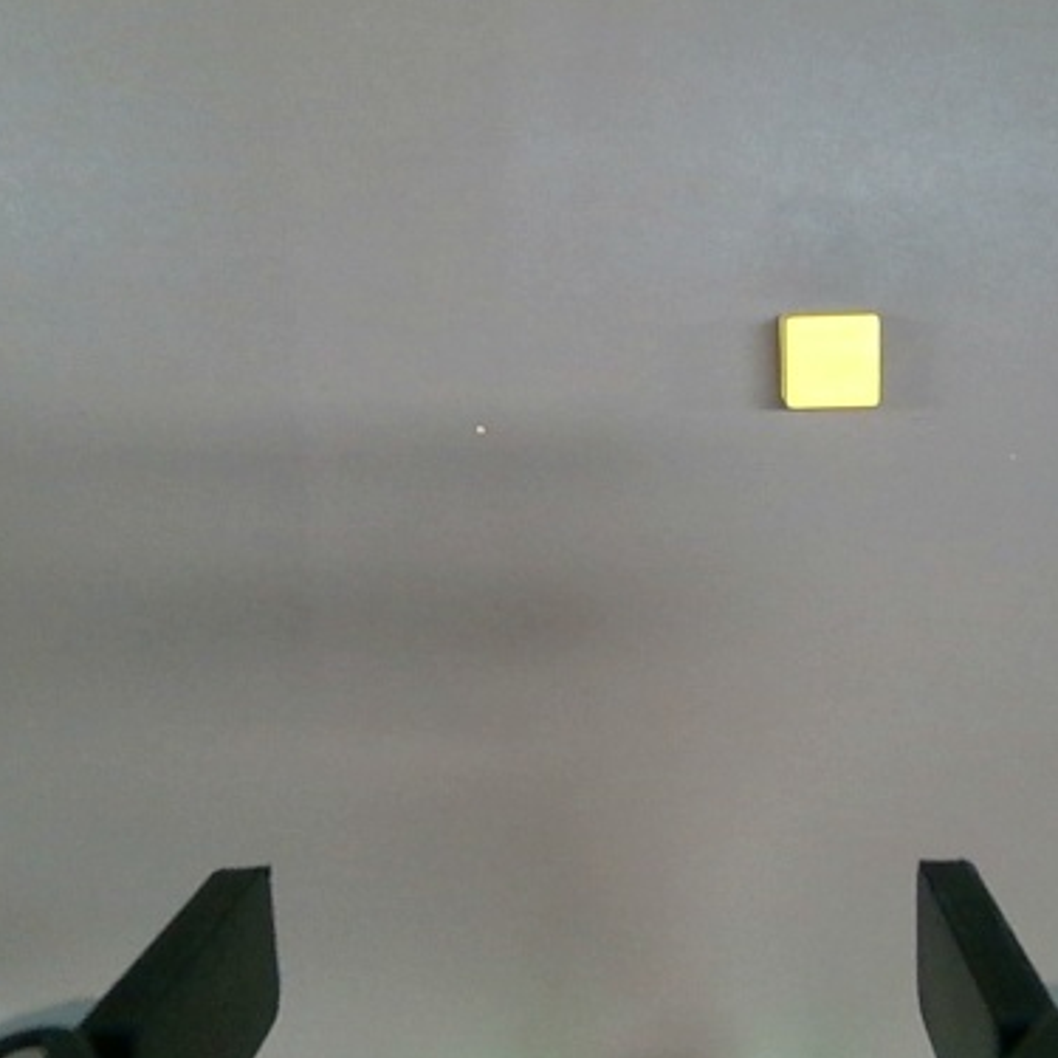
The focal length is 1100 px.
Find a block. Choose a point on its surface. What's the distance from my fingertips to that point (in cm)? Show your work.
Where the fingertips would meet: pixel (598, 884), depth ≈ 16.4 cm
Block: pixel (833, 362), depth ≈ 58.4 cm
Forward = object depth - fingertip depth = 58.4 - 16.4 = 42.0 cm
Right of the fingertips ≈ 9.8 cm
Down from the fingertips ≈ -12.6 cm
Total distance = √(forward² + right² + down²) = √(42.0² + 9.8² + (-12.6)²) = 44.9 cm
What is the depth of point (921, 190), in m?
0.610
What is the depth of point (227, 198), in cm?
62.6
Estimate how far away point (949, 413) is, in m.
0.633
